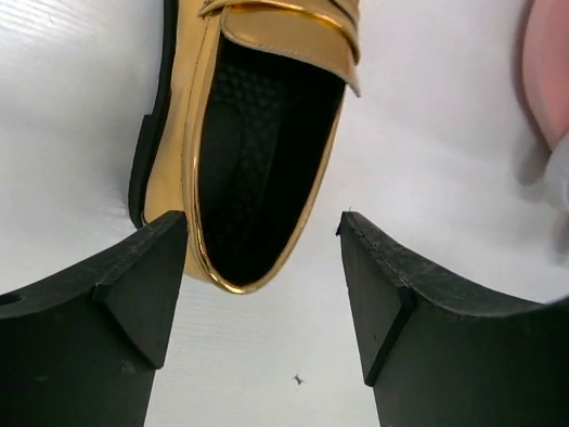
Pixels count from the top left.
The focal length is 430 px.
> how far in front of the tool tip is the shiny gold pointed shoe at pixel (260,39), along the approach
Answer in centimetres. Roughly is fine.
9 centimetres
